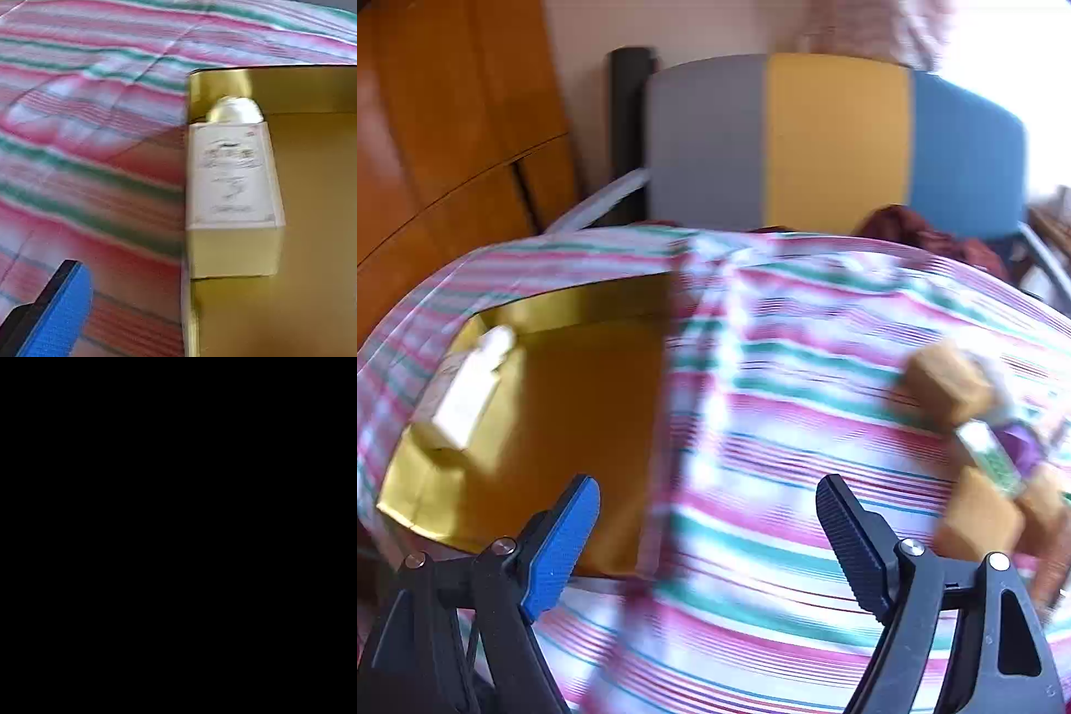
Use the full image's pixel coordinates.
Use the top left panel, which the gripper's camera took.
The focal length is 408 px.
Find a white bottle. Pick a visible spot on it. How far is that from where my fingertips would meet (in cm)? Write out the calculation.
Where the fingertips would meet: at (223, 260), depth ≈ 13.1 cm
White bottle: at (232, 177), depth ≈ 24.5 cm
Forward = object depth - fingertip depth = 24.5 - 13.1 = 11.4 cm
Right of the fingertips ≈ 0.5 cm
Down from the fingertips ≈ -2.1 cm
Total distance = sqrt(forward^2 + right^2 + down^2) = sqrt(11.4^2 + 0.5^2 + (-2.1)^2) = 11.6 cm
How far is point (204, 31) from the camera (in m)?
0.503
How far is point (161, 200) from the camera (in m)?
0.304
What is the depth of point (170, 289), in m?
0.247
